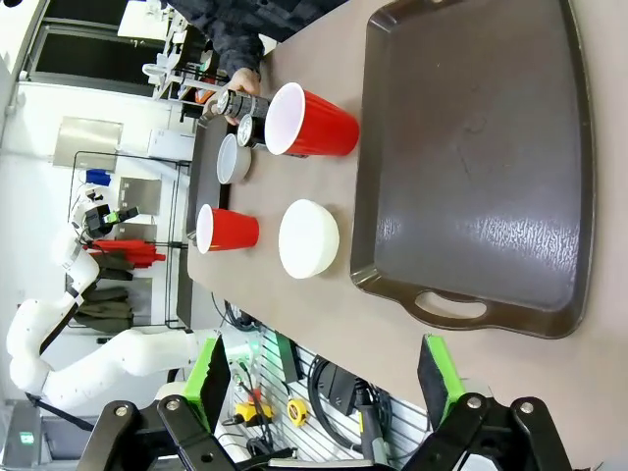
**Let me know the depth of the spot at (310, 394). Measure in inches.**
29.5

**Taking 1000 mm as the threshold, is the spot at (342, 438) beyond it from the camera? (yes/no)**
No

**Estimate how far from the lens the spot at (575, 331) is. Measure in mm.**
244

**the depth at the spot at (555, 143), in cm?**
26.2

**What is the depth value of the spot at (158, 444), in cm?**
8.9

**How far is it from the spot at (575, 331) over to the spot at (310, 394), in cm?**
61.9

